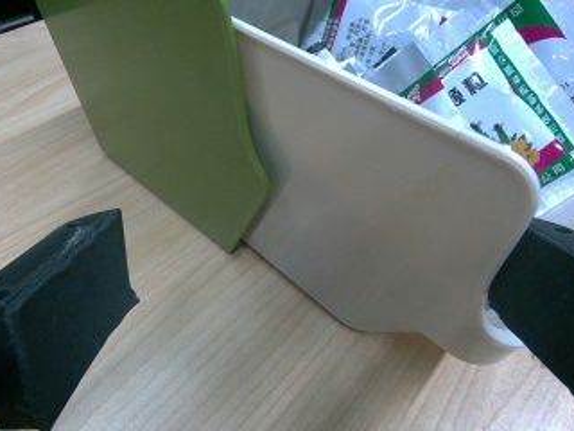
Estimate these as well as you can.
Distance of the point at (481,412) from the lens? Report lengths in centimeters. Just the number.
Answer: 14.9
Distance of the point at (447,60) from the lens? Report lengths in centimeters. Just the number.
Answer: 17.1
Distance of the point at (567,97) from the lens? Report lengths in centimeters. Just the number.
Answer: 16.2
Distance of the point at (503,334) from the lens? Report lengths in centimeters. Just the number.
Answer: 10.1
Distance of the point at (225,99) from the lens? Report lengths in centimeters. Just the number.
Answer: 11.8
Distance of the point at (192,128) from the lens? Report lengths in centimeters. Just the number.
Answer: 14.3
